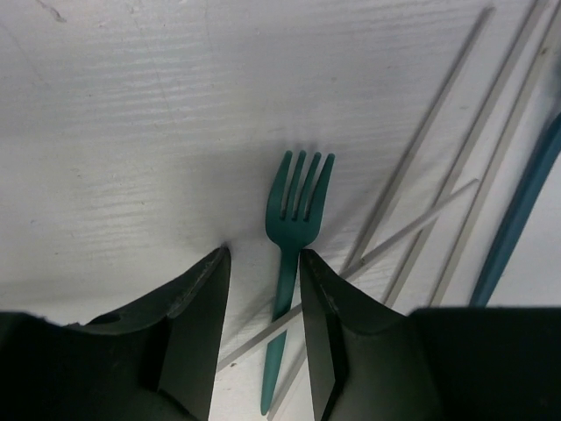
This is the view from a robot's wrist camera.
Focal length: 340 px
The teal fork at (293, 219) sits 14.1 cm from the camera.
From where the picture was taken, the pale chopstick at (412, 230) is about 14.8 cm away.
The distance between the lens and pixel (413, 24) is 10.6 cm.
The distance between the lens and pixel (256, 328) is 17.4 cm.
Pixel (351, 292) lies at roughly 9.3 cm from the camera.
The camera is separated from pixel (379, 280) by 16.3 cm.
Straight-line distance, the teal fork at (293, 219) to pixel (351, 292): 5.3 cm.
